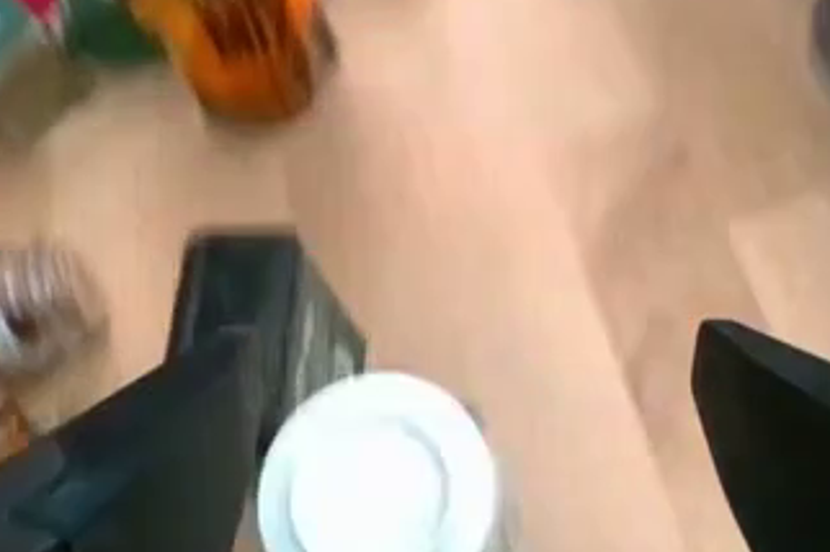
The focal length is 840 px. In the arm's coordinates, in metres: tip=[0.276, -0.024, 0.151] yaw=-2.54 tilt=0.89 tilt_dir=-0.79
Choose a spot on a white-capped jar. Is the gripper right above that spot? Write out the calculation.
White-capped jar: pixel (367, 486)
Spot straight below the gripper: (549, 542)
Error right in the picture ≈ -0.027 m
Error up in the picture ≈ -0.006 m, ignoring height (the point only appears above the landing spot because of the viewpoint)
Picture right, in the arm's axes = (cos(yaw), sin(yaw)) = (cos(-2.54), sin(-2.54)) = (-0.824, -0.566)
Picture up, in the arm's axes = (-sin(yaw), cos(yaw)) = (0.566, -0.824)
Move = error right × picture right + error up × picture up = -0.027 × (-0.824, -0.566) + (-0.006) × (0.566, -0.824) = (0.019, 0.020) m
New position = tip + move = (0.276, -0.024) + (0.019, 0.020) = (0.295, -0.004) m
Distance to move = √(0.019² + 0.020²) = 0.028 m
Lined up (within 0.02 m)? 0.028 ≥ 0.02, so no
